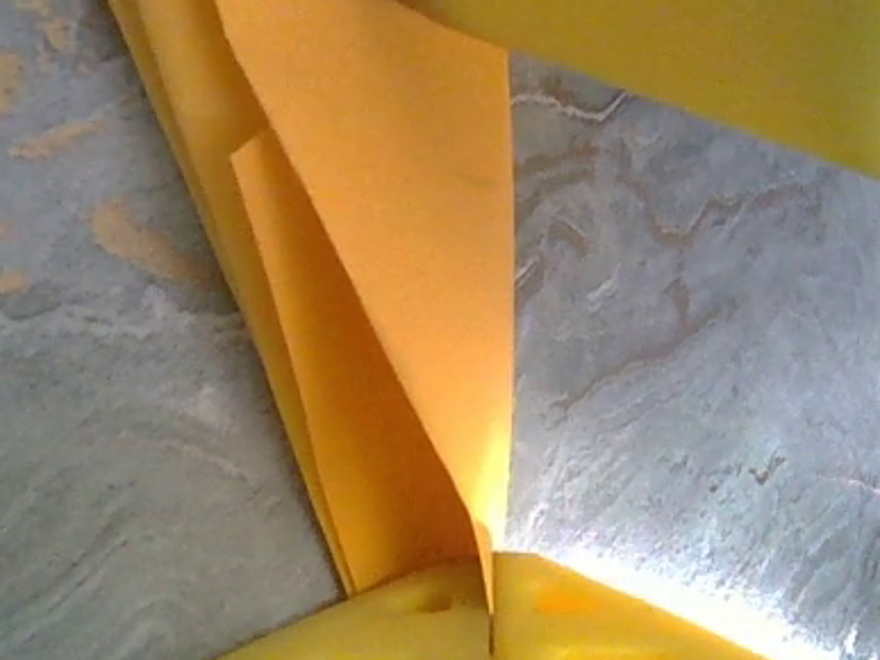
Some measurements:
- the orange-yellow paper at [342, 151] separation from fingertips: 51 mm.
